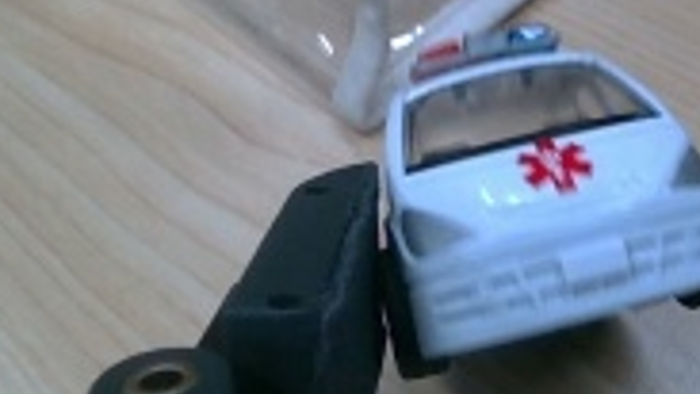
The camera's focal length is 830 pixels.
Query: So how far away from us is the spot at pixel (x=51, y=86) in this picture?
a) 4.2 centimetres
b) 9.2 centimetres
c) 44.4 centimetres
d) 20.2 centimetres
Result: d
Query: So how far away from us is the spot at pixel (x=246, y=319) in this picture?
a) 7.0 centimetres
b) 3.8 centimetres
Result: a
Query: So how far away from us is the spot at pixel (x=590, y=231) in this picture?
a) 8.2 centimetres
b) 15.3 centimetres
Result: a
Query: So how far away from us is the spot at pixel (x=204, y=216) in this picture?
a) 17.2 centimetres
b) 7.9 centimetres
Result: a
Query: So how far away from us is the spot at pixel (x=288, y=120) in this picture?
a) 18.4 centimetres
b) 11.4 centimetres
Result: a
